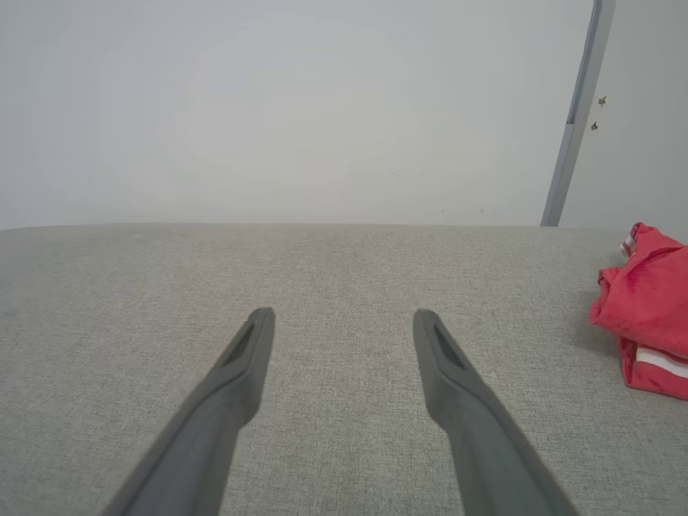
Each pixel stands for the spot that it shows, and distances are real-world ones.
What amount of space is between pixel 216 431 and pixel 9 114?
0.874m

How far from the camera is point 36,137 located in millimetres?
645

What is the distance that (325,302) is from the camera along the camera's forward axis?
0.301m

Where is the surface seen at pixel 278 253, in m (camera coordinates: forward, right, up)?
(0.386, -0.071, 0.005)

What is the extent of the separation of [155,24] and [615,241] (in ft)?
2.235

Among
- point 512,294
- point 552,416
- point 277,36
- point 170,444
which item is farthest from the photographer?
point 277,36

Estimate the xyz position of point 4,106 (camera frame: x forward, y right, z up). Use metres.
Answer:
(0.619, -0.630, 0.282)

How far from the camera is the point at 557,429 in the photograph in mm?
199

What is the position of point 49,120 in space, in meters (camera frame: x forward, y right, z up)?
(0.624, -0.542, 0.254)

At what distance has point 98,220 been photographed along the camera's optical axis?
2.371ft

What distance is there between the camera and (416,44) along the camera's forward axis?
50.1cm

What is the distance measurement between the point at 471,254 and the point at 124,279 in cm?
36.1

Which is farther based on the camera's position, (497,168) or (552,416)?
(497,168)

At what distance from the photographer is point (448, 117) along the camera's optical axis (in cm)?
55.3

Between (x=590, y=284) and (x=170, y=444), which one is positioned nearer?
(x=170, y=444)

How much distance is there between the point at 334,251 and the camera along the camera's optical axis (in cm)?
38.4

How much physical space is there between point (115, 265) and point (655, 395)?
492mm

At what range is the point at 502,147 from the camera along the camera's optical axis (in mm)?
567

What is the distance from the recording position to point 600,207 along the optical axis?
0.661 meters

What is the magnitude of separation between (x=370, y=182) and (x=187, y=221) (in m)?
0.369

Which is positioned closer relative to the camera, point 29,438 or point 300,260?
point 29,438

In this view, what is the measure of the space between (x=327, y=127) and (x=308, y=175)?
0.295ft

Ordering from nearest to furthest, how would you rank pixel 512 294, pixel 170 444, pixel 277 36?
1. pixel 170 444
2. pixel 512 294
3. pixel 277 36
